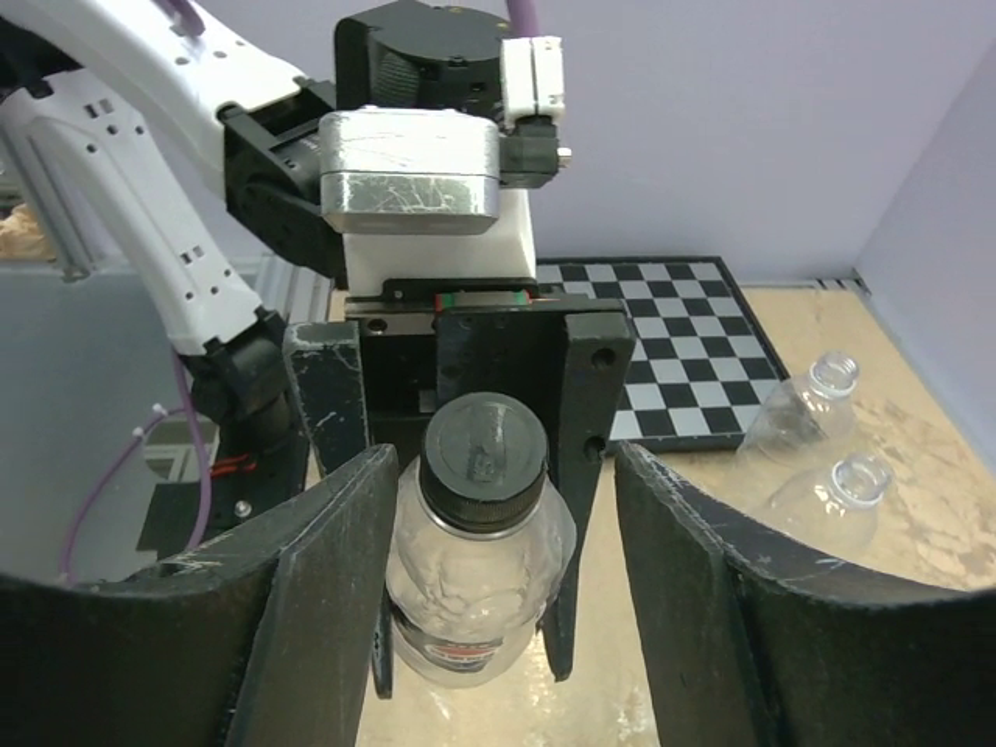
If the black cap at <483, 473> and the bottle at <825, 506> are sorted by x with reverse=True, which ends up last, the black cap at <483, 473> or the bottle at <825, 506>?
The black cap.
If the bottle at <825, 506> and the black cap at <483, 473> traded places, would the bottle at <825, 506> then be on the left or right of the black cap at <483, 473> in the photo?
Left.
